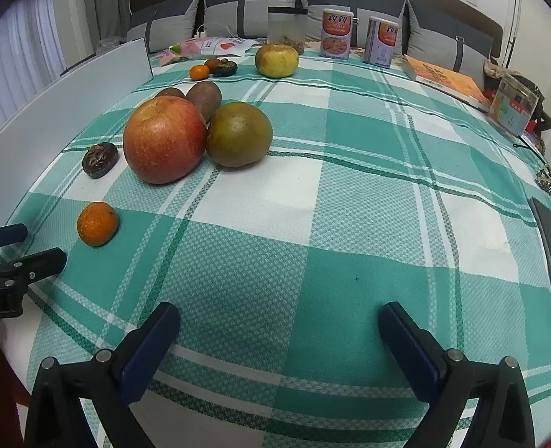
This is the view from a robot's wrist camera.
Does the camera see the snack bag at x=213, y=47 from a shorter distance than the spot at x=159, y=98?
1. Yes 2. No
2.
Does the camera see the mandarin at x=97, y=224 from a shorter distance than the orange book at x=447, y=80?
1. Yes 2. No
1.
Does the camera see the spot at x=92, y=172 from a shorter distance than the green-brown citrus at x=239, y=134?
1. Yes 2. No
2.
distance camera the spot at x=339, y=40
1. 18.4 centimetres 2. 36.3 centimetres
2.
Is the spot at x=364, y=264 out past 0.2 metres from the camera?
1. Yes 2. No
2.
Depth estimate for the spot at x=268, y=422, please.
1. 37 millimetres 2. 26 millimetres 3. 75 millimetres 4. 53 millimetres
3.
